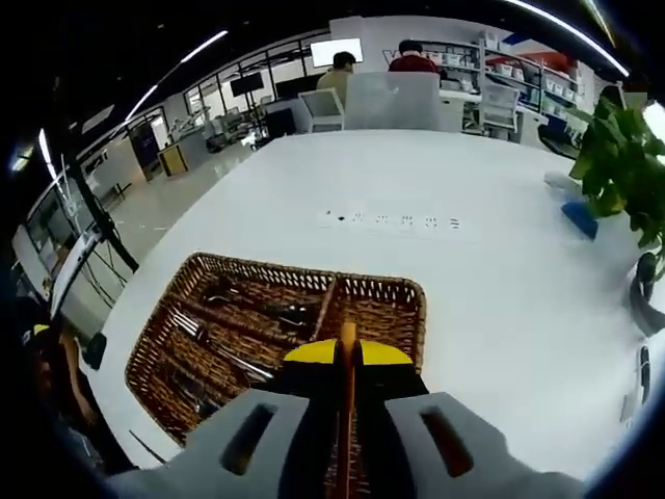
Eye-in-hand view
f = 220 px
Find the real distance, not the image one, between the wicker tray at (265, 338) and the spot at (391, 230). About 0.249m
distance from camera to the spot at (285, 81)? About 3.477m
How far away does the wicker tray at (265, 338) sit from the point where this was shot? About 0.223m
Which one is deeper in the image, the spot at (194, 177) or the spot at (283, 254)? The spot at (194, 177)
camera to the spot at (339, 293) longer than camera to the spot at (229, 268)? Reply YES or NO. NO
Next, the distance between the spot at (285, 81) and the spot at (194, 177). About 2.602m
